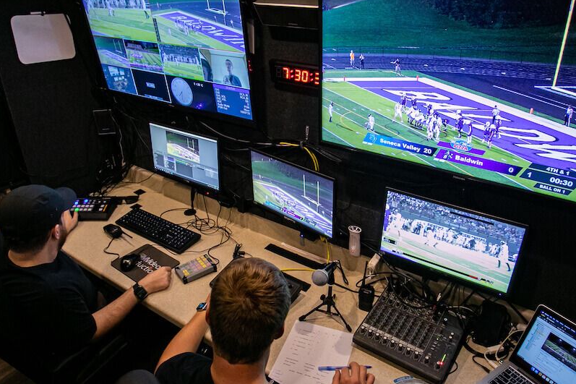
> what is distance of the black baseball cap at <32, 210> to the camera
1.55 m.
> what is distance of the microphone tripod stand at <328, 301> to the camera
1.69 m.
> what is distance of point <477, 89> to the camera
1.41 m.
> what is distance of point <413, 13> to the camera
1.42 m.
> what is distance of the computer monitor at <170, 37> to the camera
1.99 m.
